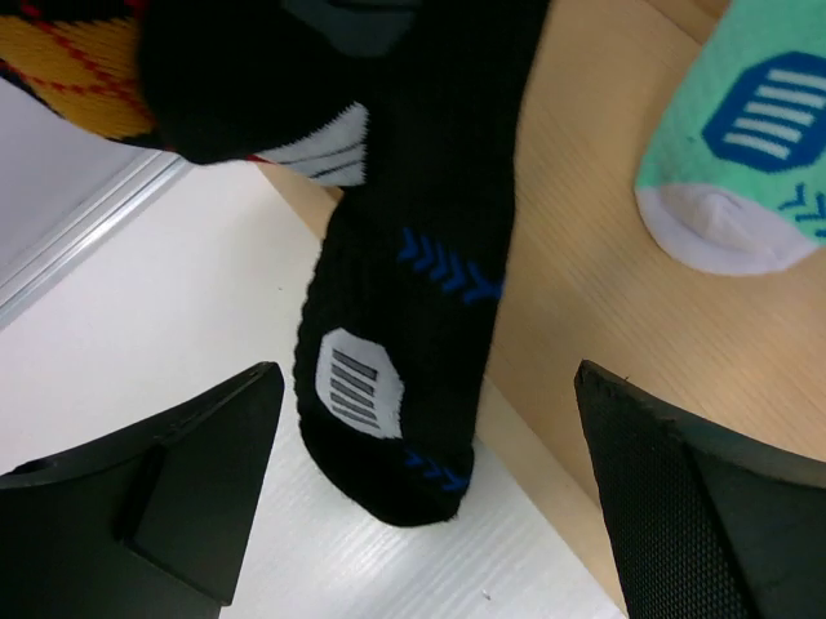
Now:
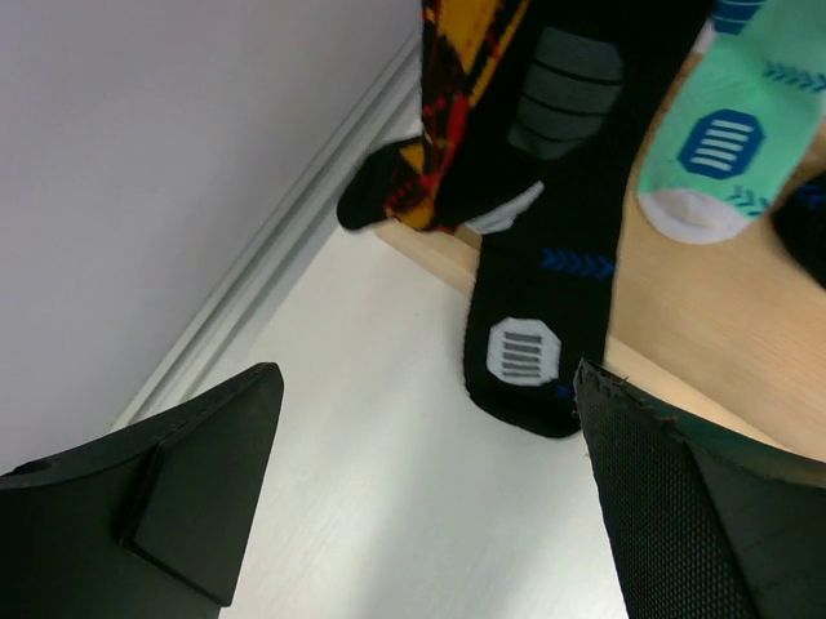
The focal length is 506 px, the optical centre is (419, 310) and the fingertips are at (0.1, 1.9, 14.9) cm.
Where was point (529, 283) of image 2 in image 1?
[374, 279]
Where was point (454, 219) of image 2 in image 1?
[217, 148]
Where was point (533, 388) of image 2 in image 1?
[376, 441]
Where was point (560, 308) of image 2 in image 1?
[410, 337]
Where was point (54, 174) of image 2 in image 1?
out of view
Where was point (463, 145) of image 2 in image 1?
out of view
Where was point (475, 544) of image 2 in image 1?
out of view
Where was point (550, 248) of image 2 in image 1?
[411, 230]
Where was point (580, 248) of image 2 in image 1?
[448, 241]
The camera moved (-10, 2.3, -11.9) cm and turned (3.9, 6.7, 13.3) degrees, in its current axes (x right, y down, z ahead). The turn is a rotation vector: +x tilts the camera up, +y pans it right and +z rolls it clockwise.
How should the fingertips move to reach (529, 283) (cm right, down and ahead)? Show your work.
In image 1: (374, 279)
Lens distortion: small
With the camera's turn undone = (374, 279) rotated by (-3.9, -6.7, -13.3) degrees = (312, 331)
Disparity in x = 312 - 529 = -217 px
Pixels from centre = 312 - 419 = -107 px
Depth = (focal length * move right - pixels from centre * move ahead) / disparity = (506 * (-10) - (-107) * (-11.9)) / (-217) = (-5060 - 1273.3) / (-217) = -6333.3 / (-217) = 29.2 cm
Right of the camera = (x - centre x) * depth / focal length = (529 - 419) * 29.2 / 506 = 6.3 cm
Down from the camera = (y - centre y) * depth / focal length = (283 - 310) * 29.2 / 506 = -1.6 cm
Offset = (right, down, depth) - fingertips = (6.3, -1.6, 29.2) - (0.1, 1.9, 14.9) = (6.2, -3.5, 14.3) cm
Between the fingers? no
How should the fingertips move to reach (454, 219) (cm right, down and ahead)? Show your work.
In image 1: (217, 148)
Lens distortion: small
With the camera's turn undone = (217, 148) rotated by (-3.9, -6.7, -13.3) degrees = (119, 236)
Disparity in x = 119 - 454 = -335 px
Pixels from centre = 119 - 419 = -300 px
Depth = (focal length * move right - pixels from centre * move ahead) / disparity = (506 * (-10) - (-300) * (-11.9)) / (-335) = (-5060 - 3570) / (-335) = -8630 / (-335) = 25.8 cm
Right of the camera = (x - centre x) * depth / focal length = (454 - 419) * 25.8 / 506 = 1.8 cm
Down from the camera = (y - centre y) * depth / focal length = (219 - 310) * 25.8 / 506 = -4.6 cm
Offset = (right, down, depth) - fingertips = (1.8, -4.6, 25.8) - (0.1, 1.9, 14.9) = (1.7, -6.5, 10.9) cm
Between the fingers? no
